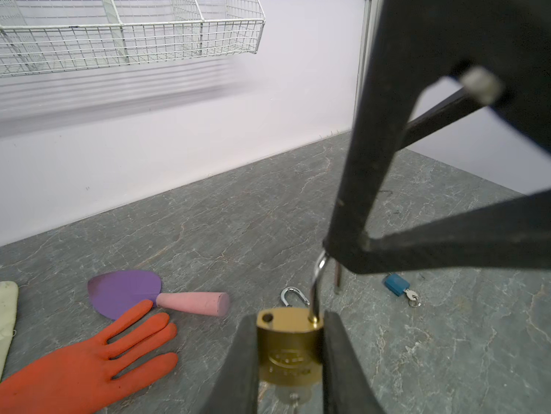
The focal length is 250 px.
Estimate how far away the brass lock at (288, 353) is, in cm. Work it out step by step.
Actual size ≈ 2.4 cm
Opposite edges: (288, 385), (290, 307)
Apparent size = √((290 - 288)² + (385 - 307)²) = 78 px
Depth = focal length × actual size / apparent size = 250 × 2.4 / 78 = 7.7 cm
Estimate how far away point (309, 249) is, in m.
0.412
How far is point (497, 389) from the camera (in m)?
0.250
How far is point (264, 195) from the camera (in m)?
0.543
